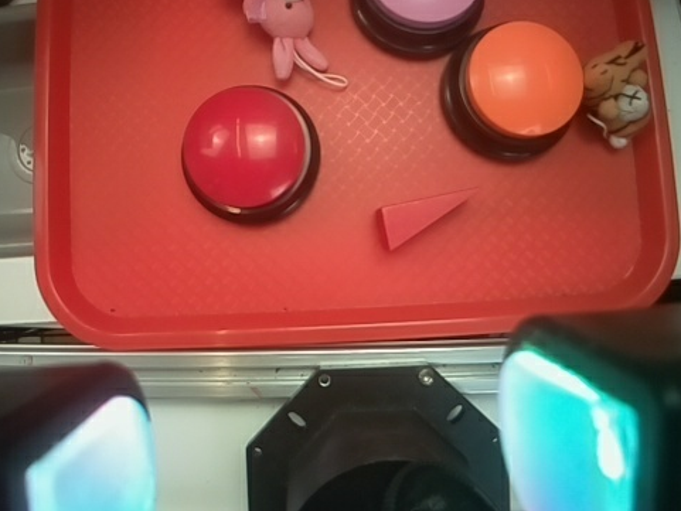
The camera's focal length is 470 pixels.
**What's the minimum gripper opening that fits around the small tiger toy at (617, 89), in centimeters? A rough figure will do.**
4

**How wide is the red button at (249, 152) where the fingers would close on it, in centimeters? A rough figure will do.**
8

**longest dimension the small tiger toy at (617, 89)
Give it in centimeters. A rough figure will do.**
6

**Length of the straight line joining the small tiger toy at (617, 89) and the red button at (249, 152), in centimeters? A rough figure will do.**
23

**How far is the tray at (87, 303) from where the picture was taken, in centimeters? A rough figure will do.**
29

